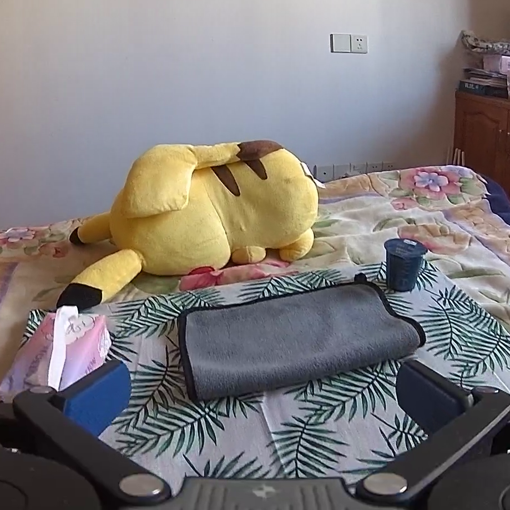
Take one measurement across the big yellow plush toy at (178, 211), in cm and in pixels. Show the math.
Actual span ≈ 22.8 cm
Edges: (163, 145), (192, 269)
Apparent span = sqrt((192 - 163)^2 + (269 - 145)^2) = 127 px
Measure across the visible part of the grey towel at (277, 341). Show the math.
Actual span ≈ 29.5 cm
Edges: (181, 357), (411, 320)
Apparent span = sqrt((411 - 181)^2 + (357 - 320)^2) = 233 px
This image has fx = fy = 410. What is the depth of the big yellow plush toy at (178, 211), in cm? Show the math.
Depth = focal length * actual span / apparent span = 410 * 22.8 / 127 = 73.6 cm
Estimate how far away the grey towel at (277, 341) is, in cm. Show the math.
Depth = focal length * actual span / apparent span = 410 * 29.5 / 233 = 51.9 cm
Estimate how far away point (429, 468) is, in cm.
6.3
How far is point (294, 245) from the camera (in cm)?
78.7
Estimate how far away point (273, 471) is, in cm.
35.5
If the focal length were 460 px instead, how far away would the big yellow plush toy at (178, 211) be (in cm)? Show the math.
Depth = focal length * actual span / apparent span = 460 * 22.8 / 127 = 82.6 cm
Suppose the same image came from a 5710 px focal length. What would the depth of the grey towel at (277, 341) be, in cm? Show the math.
Depth = focal length * actual span / apparent span = 5710 * 29.5 / 233 = 722.9 cm
